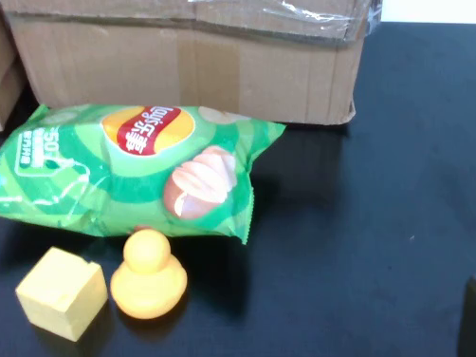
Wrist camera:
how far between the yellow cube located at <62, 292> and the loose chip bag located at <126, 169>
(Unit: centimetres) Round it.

Best guess: 9 cm.

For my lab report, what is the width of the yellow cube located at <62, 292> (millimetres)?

Maybe 48 mm.

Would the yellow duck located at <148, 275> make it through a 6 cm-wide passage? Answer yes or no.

yes

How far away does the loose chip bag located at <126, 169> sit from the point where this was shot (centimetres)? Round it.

Close to 38 cm.

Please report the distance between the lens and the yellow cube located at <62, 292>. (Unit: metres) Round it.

It's 0.34 m away.

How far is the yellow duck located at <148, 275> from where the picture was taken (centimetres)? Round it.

Its depth is about 36 cm.

